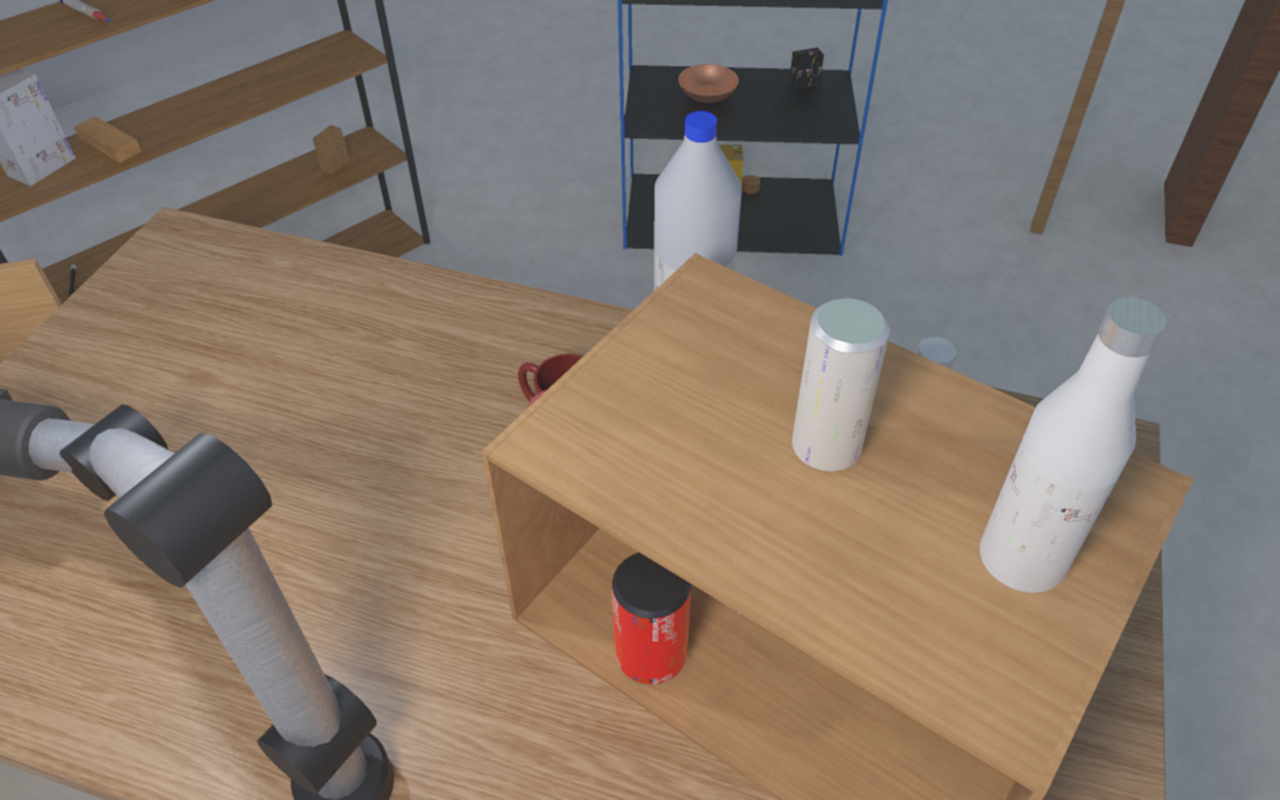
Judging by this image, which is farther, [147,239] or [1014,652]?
[147,239]

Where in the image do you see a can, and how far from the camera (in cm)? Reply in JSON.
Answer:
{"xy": [839, 383], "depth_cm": 71.0}

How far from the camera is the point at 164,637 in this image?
97.2 centimetres

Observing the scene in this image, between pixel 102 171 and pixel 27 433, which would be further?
pixel 102 171

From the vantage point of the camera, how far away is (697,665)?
37.14 inches

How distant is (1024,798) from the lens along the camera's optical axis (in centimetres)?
67.2

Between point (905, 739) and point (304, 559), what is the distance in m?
0.593

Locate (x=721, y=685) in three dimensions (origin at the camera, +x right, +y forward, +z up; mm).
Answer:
(73, 930, -256)

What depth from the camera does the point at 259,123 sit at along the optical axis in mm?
2884

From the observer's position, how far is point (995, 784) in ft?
2.848

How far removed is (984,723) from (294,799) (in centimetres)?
54.2

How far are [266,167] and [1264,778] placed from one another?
256.4 centimetres

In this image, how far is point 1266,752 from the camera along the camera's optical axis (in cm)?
165.4

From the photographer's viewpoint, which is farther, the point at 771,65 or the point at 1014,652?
the point at 771,65

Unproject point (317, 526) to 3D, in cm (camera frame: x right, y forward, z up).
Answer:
(-32.8, 105.7, -12.9)

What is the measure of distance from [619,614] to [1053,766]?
1.176 ft

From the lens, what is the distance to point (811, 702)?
918 mm

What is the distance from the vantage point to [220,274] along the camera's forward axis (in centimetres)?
132.2
